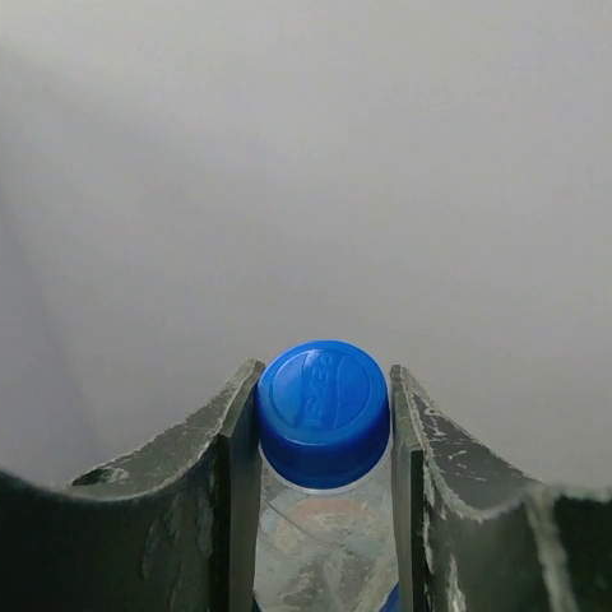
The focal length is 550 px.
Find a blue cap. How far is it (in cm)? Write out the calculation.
Position in the image: (323, 389)
Opposite edges: (314, 340), (332, 487)
Size in the image = √((332 − 314)² + (487 − 340)²) = 148 px
Physical size ≈ 3.3 cm
Depth = focal length × physical size / size in the image = 550 × 3.3 / 148 = 12.3 cm
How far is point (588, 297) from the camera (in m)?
0.624
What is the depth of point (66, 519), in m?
0.033
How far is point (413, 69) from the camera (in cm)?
54.8
